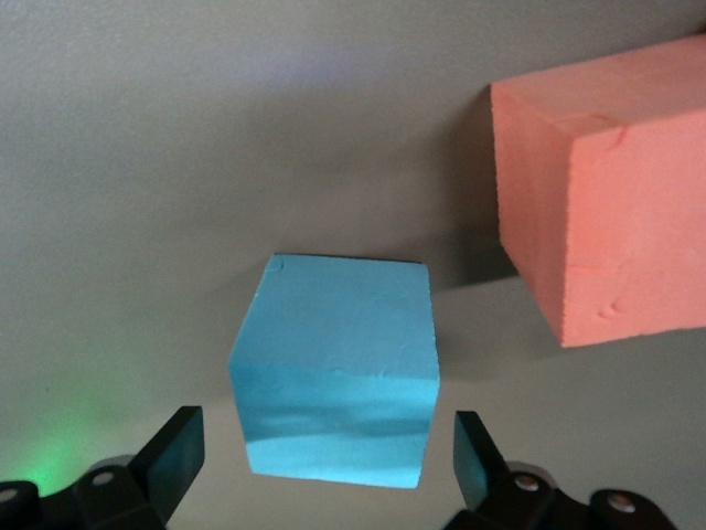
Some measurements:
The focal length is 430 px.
With the orange block at (x=601, y=137) as reference, select right or left: where is the blue block at (x=334, y=363) in the image?
(A) left (B) right
A

The gripper should steer clear of the orange block at (x=601, y=137). Does that mean moving down or up in the image?
(A) up (B) down
B

To reach the orange block at (x=601, y=137) in this image, which way should the blue block at (x=334, y=363) go vertically?
(A) down (B) up
B

The orange block at (x=601, y=137) is staying where it is; to get the blue block at (x=334, y=363) there, must it go farther from the camera or closer to it?
(A) closer (B) farther
A

